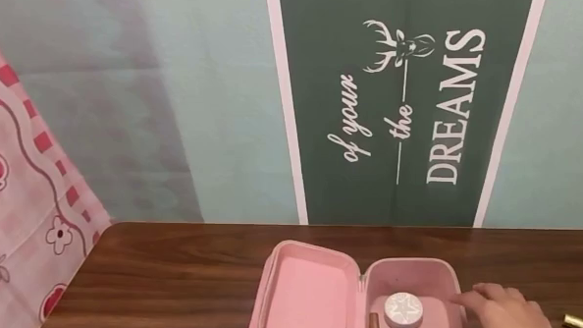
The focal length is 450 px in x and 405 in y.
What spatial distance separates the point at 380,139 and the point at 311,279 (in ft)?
0.800

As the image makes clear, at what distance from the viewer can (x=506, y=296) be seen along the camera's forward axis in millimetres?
462

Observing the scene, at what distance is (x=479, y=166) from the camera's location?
0.680 metres

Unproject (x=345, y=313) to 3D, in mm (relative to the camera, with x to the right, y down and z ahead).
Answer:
(71, 216, 585)

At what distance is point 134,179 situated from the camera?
77.9 centimetres

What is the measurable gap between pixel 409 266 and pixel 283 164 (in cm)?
26.1

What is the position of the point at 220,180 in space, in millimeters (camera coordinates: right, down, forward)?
(-113, 30, 764)

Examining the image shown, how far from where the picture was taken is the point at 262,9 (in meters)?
0.548

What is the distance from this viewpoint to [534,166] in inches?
26.30

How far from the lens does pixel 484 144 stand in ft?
2.131

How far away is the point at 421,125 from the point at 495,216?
259 millimetres

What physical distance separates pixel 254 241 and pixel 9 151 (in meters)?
0.382

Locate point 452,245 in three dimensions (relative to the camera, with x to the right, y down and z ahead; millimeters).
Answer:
(272, 153, 739)

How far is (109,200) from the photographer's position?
818mm

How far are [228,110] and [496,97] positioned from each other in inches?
14.87

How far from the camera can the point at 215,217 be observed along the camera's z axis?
83.1 cm

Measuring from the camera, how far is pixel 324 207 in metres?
0.788
